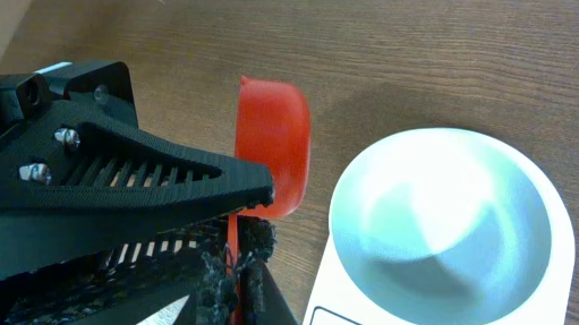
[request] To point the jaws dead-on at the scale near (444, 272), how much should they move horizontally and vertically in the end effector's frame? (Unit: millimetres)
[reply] It's 135 mm right and 110 mm down.
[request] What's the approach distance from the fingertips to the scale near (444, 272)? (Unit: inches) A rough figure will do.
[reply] I'd say 5 in.
